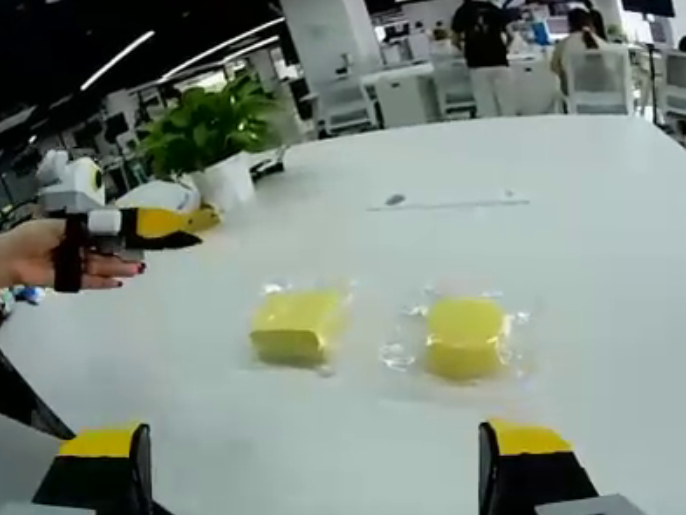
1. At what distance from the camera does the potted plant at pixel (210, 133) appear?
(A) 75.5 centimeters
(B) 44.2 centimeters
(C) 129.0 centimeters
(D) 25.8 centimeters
(A) 75.5 centimeters
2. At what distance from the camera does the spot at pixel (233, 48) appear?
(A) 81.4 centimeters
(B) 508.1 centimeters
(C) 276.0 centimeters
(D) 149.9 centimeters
(B) 508.1 centimeters
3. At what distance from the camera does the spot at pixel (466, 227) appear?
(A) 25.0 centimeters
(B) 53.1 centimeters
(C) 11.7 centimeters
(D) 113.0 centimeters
(B) 53.1 centimeters
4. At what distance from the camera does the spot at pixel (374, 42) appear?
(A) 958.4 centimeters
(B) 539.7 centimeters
(B) 539.7 centimeters
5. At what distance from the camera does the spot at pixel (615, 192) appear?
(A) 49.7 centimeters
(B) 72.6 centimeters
(A) 49.7 centimeters
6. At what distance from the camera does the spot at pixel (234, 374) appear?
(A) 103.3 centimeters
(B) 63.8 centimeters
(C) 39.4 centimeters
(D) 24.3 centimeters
(C) 39.4 centimeters
